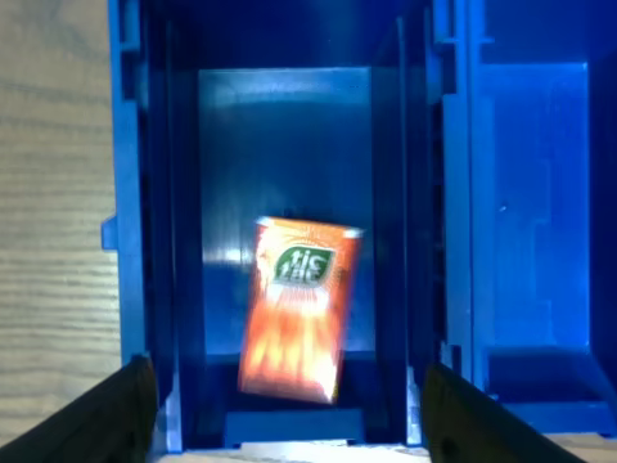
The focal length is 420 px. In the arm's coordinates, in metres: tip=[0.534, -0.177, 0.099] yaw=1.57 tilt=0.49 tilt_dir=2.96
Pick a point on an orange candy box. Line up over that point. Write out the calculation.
Orange candy box: pixel (298, 309)
Spot straight below the gripper: (275, 325)
Gap right in the image ≈ 0.009 m
Gap up in the image ≈ 0.006 m
Image right, in the arm's axes = (cos(yaw), sin(yaw)) = (cos(1.57), sin(1.57)) = (0.001, 1.000)
Image up, in the arm's axes = (-sin(yaw), cos(yaw)) = (-1.000, 0.001)
Move = gap right × image right + gap up × image up = 0.009 × (0.001, 1.000) + 0.006 × (-1.000, 0.001) = (-0.006, 0.009) m
Goal = tip + move = (0.534, -0.177) + (-0.006, 0.009) = (0.528, -0.168) m
Length of the move = √((-0.006)² + 0.009²) = 0.011 m
Already lined up (within 0.02 m)? 0.011 < 0.02, so yes
